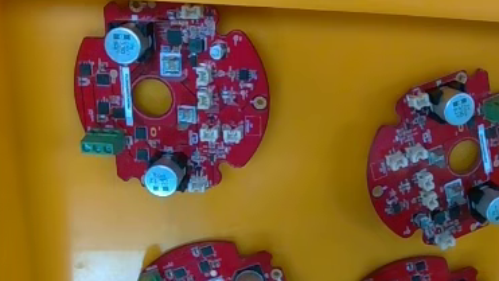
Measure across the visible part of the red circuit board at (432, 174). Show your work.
Actual size ≈ 7.6 cm
Endpoints: (391, 230), (481, 110)
Size in pixels = √((481 - 391)² + (230 - 110)²) = 150 px
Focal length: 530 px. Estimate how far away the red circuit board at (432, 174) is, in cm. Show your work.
Distance from the camera = focal length × actual size / size in pixels = 530 × 7.6 / 150 = 26.9 cm
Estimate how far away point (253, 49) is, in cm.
23.6
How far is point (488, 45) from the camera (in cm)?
26.1
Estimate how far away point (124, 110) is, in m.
0.247
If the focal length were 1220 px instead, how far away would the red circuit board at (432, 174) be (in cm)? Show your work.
Distance from the camera = focal length × actual size / size in pixels = 1220 × 7.6 / 150 = 61.8 cm
